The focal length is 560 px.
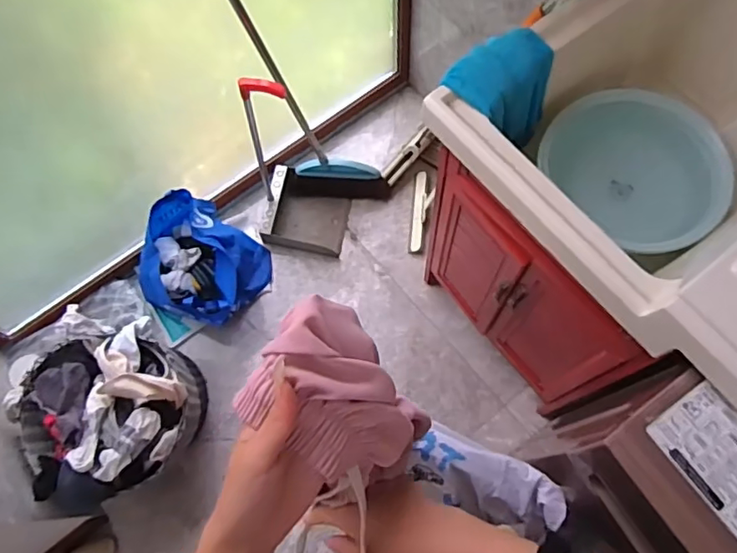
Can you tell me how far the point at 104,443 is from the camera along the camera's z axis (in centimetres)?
123.8

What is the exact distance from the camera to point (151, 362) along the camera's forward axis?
1356 mm

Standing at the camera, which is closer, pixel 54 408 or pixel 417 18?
pixel 54 408

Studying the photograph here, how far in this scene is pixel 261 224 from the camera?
69.35 inches

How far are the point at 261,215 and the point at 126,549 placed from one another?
1.013 m

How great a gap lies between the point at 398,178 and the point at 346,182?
0.553 feet

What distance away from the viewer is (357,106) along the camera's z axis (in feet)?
6.235

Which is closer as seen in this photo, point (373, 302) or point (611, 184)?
point (611, 184)

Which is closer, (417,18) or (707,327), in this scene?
(707,327)

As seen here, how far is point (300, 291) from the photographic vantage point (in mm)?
1721

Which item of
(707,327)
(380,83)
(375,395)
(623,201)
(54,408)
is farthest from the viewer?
(380,83)

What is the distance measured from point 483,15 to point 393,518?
4.240 feet

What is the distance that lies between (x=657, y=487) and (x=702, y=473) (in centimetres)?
6.1

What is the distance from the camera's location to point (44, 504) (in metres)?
1.255

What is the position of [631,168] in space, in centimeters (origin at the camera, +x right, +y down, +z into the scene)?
(48.2, -19.8, 102.6)

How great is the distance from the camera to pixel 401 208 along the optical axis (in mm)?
1788

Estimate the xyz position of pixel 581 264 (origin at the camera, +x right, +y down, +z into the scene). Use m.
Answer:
(0.309, -0.018, 0.815)

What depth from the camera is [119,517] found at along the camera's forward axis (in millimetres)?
1499

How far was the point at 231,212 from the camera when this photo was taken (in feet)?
5.804

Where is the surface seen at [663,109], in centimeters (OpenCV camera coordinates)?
(51.6, -29.1, 97.8)

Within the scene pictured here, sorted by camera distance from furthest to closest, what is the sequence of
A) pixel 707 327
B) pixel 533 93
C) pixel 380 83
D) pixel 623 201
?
1. pixel 380 83
2. pixel 623 201
3. pixel 533 93
4. pixel 707 327

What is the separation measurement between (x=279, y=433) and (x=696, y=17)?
106.9 cm

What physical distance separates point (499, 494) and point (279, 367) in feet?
2.112
